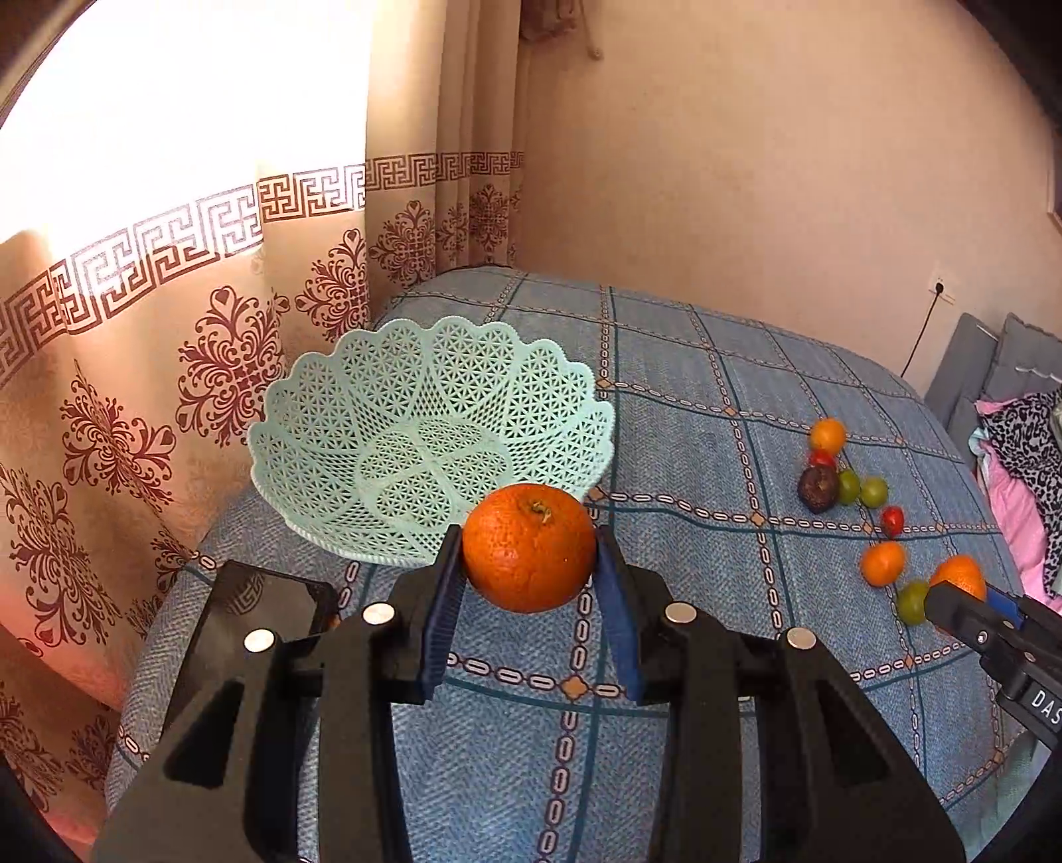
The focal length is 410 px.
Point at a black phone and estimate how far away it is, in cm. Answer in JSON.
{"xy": [249, 597], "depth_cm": 17.0}
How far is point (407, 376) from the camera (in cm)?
30.4
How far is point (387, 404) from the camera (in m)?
0.29
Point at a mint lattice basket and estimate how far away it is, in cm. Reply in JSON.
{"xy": [381, 439], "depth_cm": 27.6}
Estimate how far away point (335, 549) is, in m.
0.15
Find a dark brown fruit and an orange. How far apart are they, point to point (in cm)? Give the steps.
Dark brown fruit: at (820, 486), depth ≈ 26.0 cm
Orange: at (529, 544), depth ≈ 9.9 cm
Difference in the image plane ≈ 23.1 cm
Depth difference = 26.0 - 9.9 = 16.1 cm
Total distance = √(difference in the image plane² + depth difference²) = √(23.1² + 16.1²) = 28.2 cm
